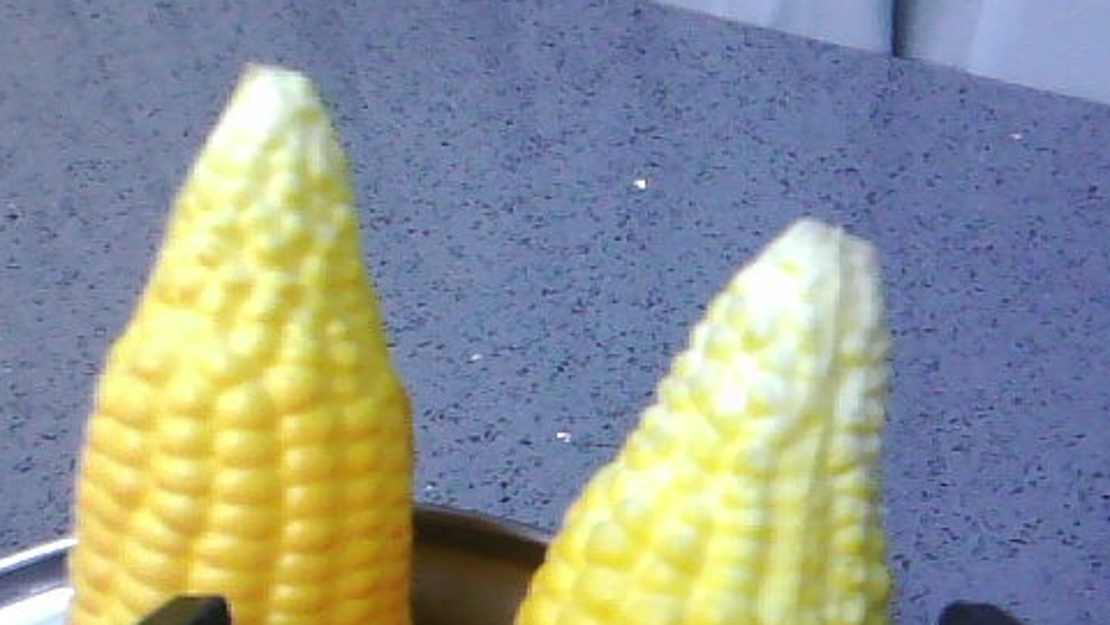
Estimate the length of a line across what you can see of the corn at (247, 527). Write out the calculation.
Actual size ~ 3.9 cm
Opposite edges: (77, 527), (408, 527)
Size in pixels = 408 - 77 = 331 px
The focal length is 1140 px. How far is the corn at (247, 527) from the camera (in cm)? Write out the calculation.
Distance from the camera = focal length * actual size / size in pixels = 1140 * 3.9 / 331 = 13.4 cm
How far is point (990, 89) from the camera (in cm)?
42.5
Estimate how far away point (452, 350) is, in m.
0.384
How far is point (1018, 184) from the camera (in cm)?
39.3
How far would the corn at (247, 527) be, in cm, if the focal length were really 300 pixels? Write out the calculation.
Distance from the camera = focal length * actual size / size in pixels = 300 * 3.9 / 331 = 3.5 cm
